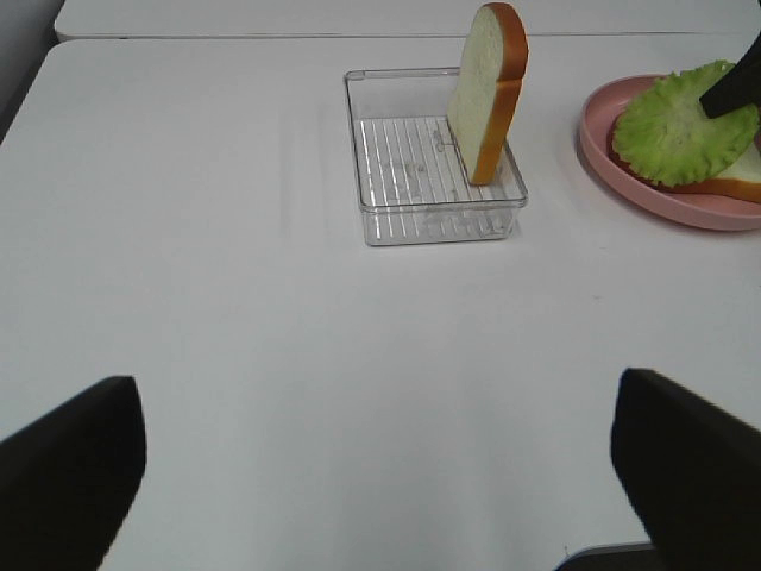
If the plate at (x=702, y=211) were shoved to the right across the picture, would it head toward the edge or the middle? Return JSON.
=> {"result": "the edge"}
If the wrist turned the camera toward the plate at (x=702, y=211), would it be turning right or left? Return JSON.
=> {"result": "right"}
